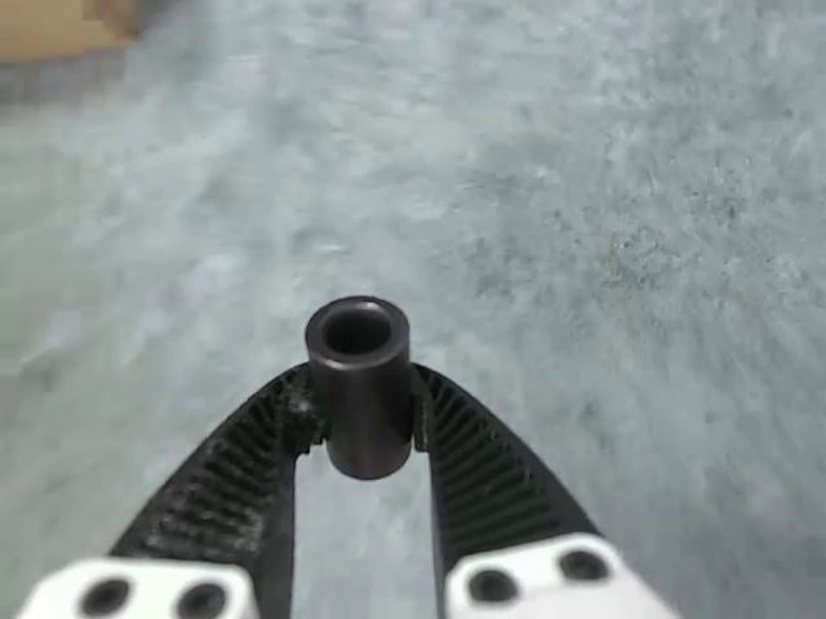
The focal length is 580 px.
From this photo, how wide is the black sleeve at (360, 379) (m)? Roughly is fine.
0.02 meters
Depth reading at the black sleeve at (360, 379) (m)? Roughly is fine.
0.10 meters
